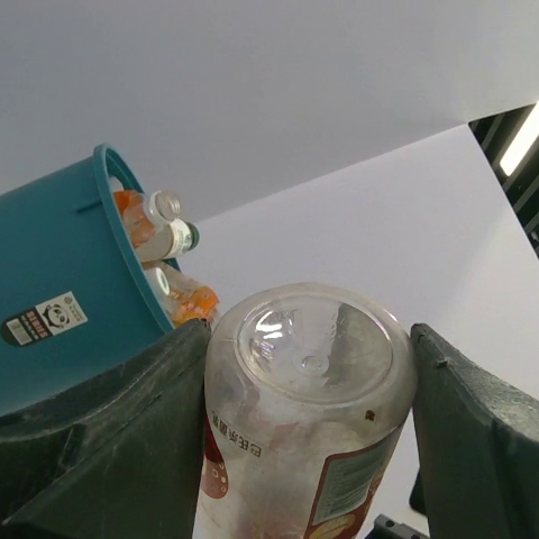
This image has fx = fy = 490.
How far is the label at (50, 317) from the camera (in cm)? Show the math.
Physical size ≈ 7.2 cm
Edge pixels: (2, 338), (80, 305)
Size in pixels = √((80 − 2)² + (338 − 305)²) = 85 px
Depth = focal length × physical size ÷ size in pixels = 490 × 7.2 ÷ 85 = 41.5 cm
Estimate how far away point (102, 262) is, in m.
0.416
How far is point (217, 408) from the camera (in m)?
0.118
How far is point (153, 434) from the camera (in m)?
0.089
